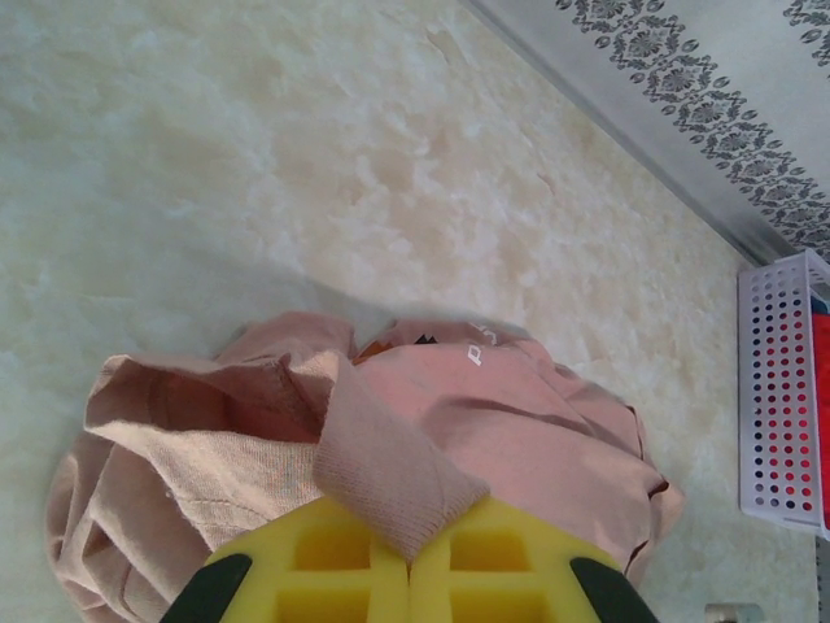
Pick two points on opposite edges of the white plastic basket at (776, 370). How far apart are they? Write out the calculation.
Actual size ≈ 31.5 cm
Edge pixels: (783, 260), (783, 525)
Size in pixels = 525 − 260 = 265 px
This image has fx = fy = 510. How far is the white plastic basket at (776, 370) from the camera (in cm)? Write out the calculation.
Depth = focal length × actual size / size in pixels = 510 × 31.5 / 265 = 60.6 cm
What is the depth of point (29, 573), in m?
0.232
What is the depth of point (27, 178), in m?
0.257
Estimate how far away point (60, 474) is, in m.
0.236
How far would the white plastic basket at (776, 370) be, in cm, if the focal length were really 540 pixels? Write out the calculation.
Depth = focal length × actual size / size in pixels = 540 × 31.5 / 265 = 64.2 cm
